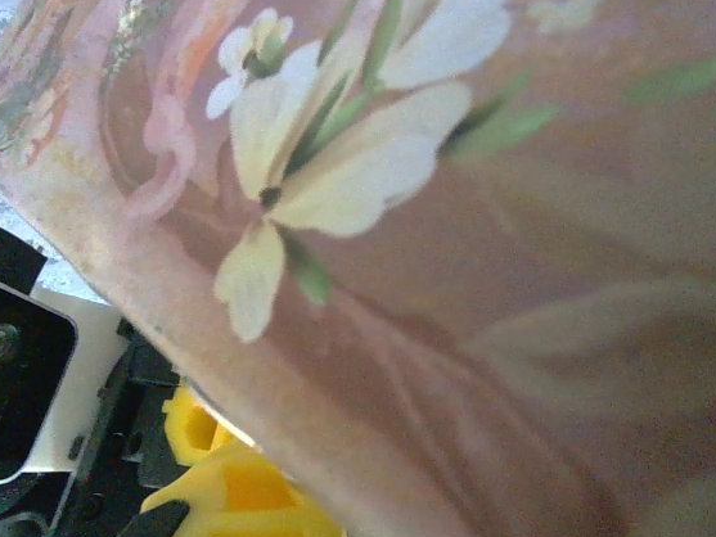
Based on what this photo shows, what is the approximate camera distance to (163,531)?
5.9 cm

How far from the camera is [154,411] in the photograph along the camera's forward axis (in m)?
0.145

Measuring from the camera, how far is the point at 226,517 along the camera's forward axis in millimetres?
62

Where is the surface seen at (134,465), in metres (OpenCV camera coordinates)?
(-0.065, 0.057, 0.148)

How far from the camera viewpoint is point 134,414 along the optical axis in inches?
5.82

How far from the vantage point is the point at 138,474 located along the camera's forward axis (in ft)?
0.484

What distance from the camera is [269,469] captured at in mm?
74

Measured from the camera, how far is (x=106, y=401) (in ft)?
0.472

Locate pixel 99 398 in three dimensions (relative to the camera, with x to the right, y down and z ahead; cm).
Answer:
(-7.3, 3.7, 14.4)

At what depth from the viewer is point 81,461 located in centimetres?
13.7

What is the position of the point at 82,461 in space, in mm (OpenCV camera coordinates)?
(-73, 52, 137)

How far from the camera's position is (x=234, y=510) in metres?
0.063

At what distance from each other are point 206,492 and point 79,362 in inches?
3.65
